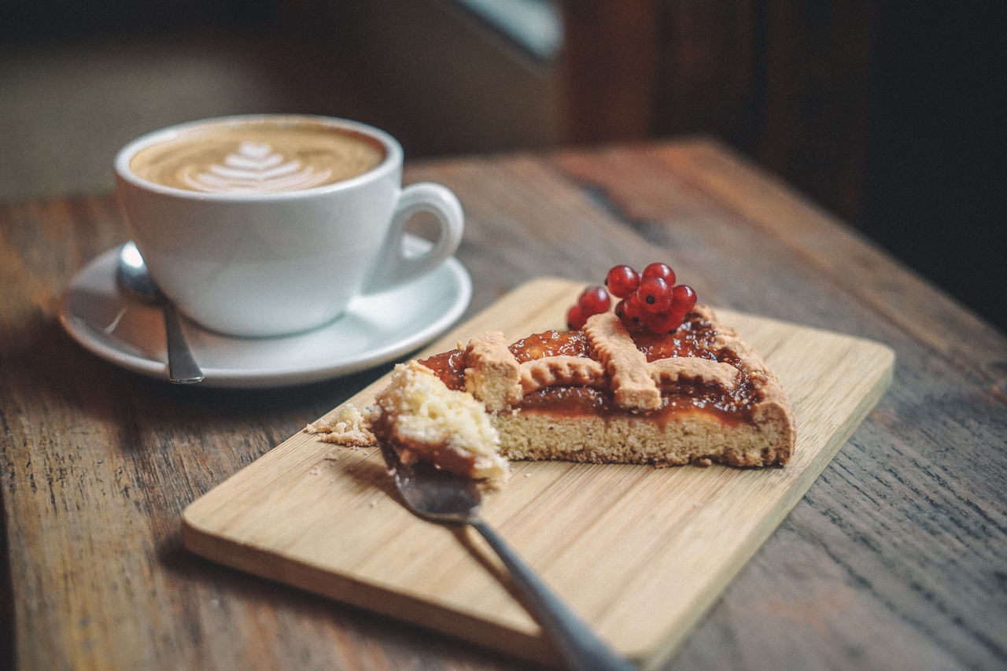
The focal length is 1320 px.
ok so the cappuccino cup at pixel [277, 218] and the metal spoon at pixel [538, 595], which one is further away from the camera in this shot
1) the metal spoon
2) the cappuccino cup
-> 2
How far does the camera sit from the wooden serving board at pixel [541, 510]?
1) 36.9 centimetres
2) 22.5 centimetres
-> 1
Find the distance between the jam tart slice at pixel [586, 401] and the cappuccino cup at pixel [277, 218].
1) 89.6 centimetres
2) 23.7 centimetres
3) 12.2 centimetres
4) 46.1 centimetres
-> 3
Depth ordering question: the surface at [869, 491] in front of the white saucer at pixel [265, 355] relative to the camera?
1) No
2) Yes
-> 2
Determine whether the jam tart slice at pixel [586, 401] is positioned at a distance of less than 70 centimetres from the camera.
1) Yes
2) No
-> 1
